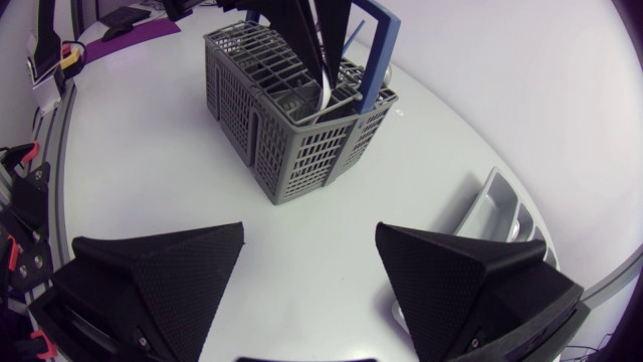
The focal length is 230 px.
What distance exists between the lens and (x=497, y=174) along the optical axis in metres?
0.33

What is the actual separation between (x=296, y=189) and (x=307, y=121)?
0.318 ft

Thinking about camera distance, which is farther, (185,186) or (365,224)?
(365,224)

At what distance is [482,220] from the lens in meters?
0.32

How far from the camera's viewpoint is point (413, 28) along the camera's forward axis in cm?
57.5

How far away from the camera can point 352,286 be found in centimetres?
21.3

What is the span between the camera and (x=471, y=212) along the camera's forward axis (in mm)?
252

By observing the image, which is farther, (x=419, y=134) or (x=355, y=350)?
(x=419, y=134)

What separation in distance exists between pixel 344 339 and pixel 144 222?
238mm

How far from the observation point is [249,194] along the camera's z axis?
0.25m

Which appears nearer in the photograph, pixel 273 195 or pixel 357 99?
pixel 357 99

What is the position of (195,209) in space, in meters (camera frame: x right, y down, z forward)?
(-0.127, 0.044, 0.223)

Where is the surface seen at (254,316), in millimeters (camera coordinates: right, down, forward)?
(-53, 134, 173)

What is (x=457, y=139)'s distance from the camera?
0.47 m

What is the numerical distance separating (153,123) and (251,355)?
327mm

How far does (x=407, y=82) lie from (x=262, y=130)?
556 mm

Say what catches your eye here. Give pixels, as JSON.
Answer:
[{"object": "basket", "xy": [291, 111]}]

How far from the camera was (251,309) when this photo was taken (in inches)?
6.94
